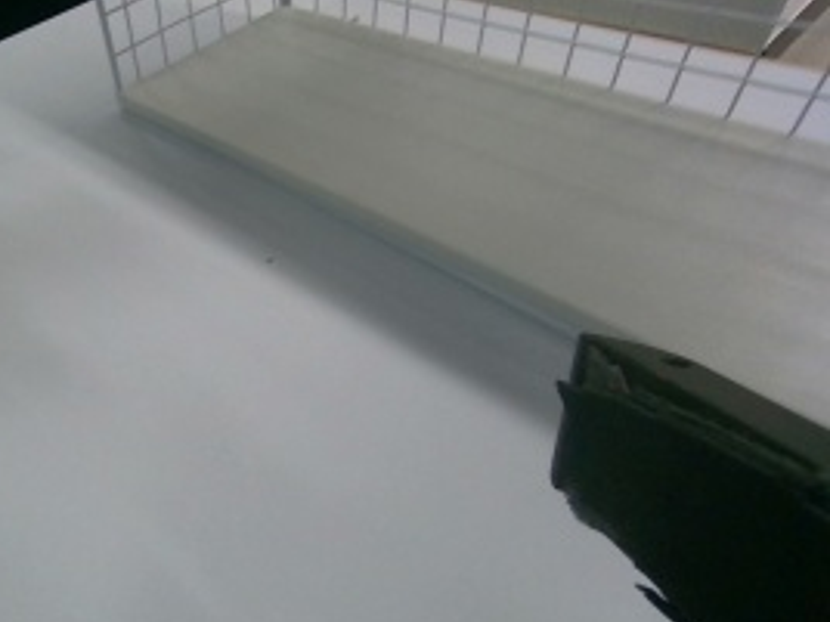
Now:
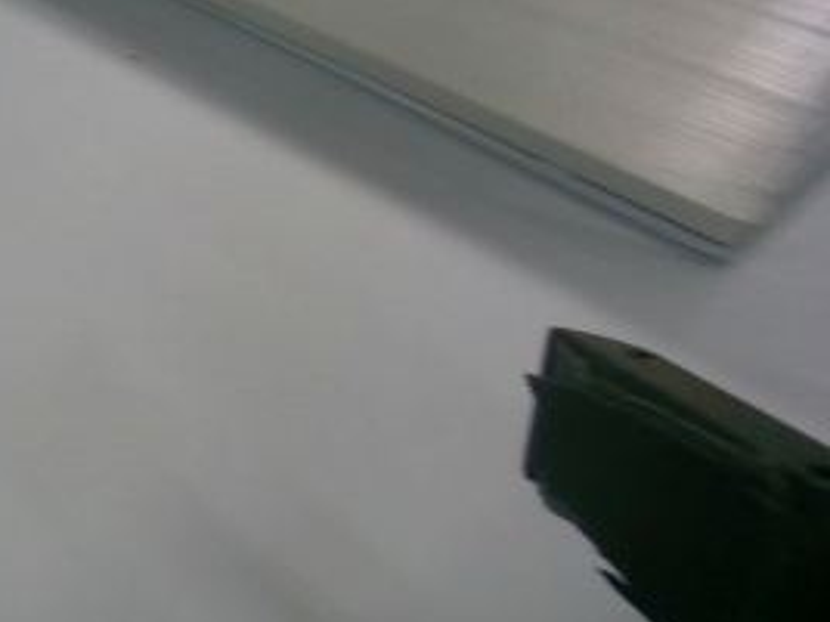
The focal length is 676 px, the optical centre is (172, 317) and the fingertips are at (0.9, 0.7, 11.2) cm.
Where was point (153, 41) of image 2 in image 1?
[286, 241]
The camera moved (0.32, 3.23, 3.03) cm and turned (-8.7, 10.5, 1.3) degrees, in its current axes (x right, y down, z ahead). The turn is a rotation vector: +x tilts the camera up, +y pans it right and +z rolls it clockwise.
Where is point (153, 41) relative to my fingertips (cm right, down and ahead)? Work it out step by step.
Same point in image 1: (286, 241)
Lens distortion: small
Without the rotation = (286, 241) rotated by (8.7, -10.5, -1.3) degrees = (159, 135)
Parallax in y = 135 - 41 = 94 px
Pixels from centre = 135 - 317 = -182 px
Depth = (focal length * move down - pixels from centre * move ahead) / parallax = (676 * 3.23 - (-182) * 3.03) / 94 = (2183.48 - (-551.46)) / 94 = 2734.94 / 94 = 29.1 cm
Right of the camera = (x - centre x) * depth / focal length = (153 - 172) * 29.1 / 676 = -0.8 cm
Down from the camera = (y - centre y) * depth / focal length = (41 - 317) * 29.1 / 676 = -11.9 cm
Offset = (right, down, depth) - fingertips = (-0.8, -11.9, 29.1) - (0.9, 0.7, 11.2) = (-1.7, -12.6, 17.9) cm
Between the fingers? no
